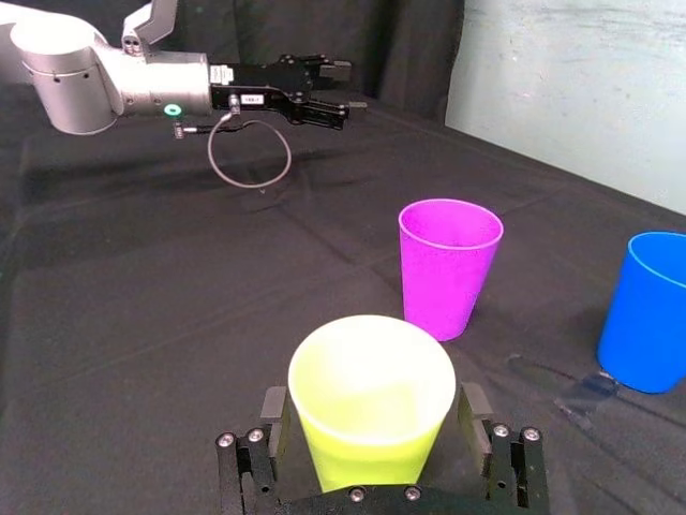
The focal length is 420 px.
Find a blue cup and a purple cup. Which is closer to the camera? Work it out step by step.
Blue cup: at (641, 349), depth ≈ 23.8 cm
Purple cup: at (451, 236), depth ≈ 29.1 cm
Depths: 23.8 < 29.1
Closer: blue cup
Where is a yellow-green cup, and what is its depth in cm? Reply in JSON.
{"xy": [370, 378], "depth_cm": 18.5}
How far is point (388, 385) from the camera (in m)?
0.184
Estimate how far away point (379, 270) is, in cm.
35.7
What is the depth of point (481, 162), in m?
0.559
